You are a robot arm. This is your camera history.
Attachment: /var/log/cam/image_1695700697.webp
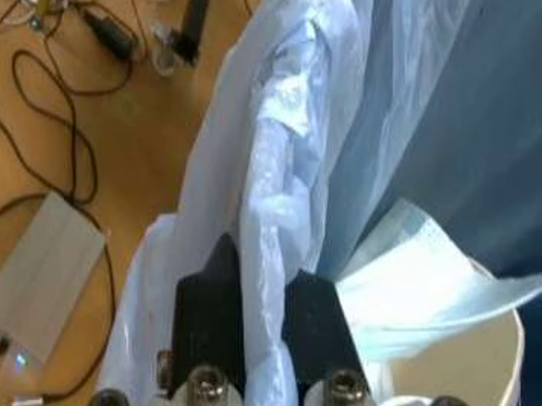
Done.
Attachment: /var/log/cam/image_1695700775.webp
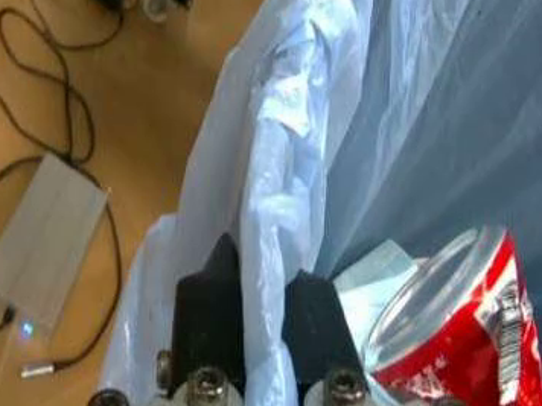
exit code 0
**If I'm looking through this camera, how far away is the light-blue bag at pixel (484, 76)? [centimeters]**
19.5 centimetres.

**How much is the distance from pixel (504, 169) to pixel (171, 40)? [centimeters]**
121.9 centimetres.

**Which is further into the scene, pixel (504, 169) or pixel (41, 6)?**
Pixel (41, 6).

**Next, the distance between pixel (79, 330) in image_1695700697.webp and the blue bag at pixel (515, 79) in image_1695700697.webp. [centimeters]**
84.7 centimetres.

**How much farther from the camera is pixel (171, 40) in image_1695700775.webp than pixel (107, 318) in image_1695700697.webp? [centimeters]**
39.9 centimetres.

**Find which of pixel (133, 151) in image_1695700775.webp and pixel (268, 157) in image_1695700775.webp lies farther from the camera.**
Pixel (133, 151) in image_1695700775.webp.

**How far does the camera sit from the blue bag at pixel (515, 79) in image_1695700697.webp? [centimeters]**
20.1 centimetres.

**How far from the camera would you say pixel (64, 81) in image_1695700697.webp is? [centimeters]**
114.0 centimetres.

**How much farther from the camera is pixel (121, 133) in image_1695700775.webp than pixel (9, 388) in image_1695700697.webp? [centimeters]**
32.5 centimetres.

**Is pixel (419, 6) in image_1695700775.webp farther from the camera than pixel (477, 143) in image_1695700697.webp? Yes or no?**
No.

